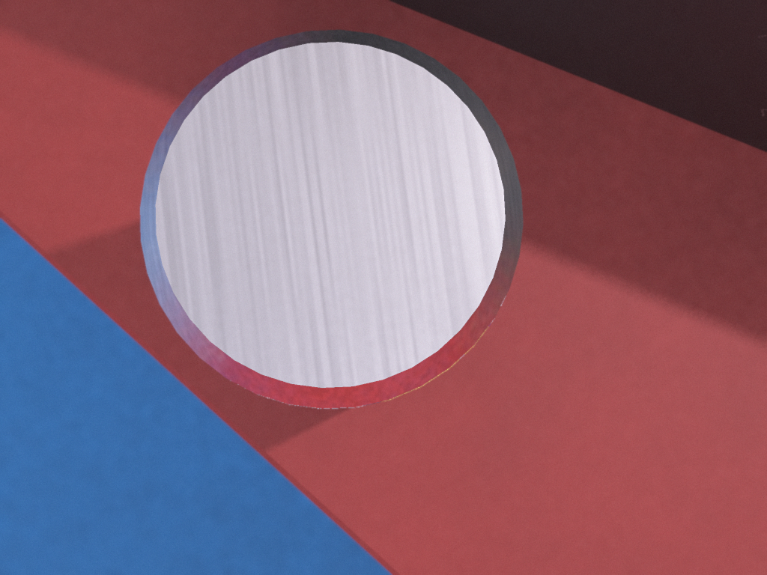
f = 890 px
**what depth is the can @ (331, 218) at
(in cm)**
about 16.8 cm

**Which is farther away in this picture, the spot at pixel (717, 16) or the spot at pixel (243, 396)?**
the spot at pixel (243, 396)

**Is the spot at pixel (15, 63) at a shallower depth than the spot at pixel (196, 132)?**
no

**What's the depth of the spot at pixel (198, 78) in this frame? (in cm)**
about 28.3 cm

